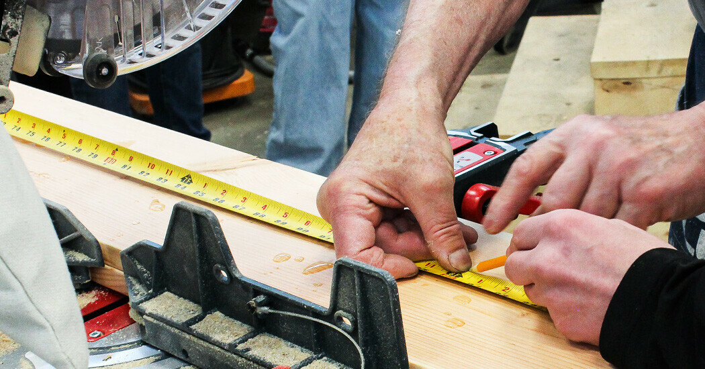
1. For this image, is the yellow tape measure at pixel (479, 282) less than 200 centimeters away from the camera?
Yes
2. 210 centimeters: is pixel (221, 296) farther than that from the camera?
No
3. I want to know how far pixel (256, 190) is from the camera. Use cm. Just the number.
110.2
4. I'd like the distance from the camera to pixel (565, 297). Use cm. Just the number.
83.5
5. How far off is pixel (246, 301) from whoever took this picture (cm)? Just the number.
87.0
